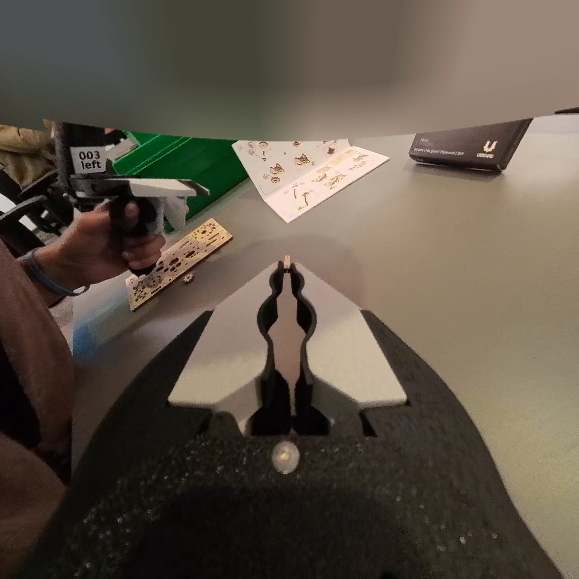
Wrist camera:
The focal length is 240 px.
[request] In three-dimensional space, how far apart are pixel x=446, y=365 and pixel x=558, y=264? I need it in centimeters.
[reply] 10.9 centimeters.
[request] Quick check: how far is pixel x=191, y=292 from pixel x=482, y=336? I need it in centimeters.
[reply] 28.8 centimeters.
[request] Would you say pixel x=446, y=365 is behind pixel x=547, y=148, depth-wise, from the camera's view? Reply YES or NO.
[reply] NO.
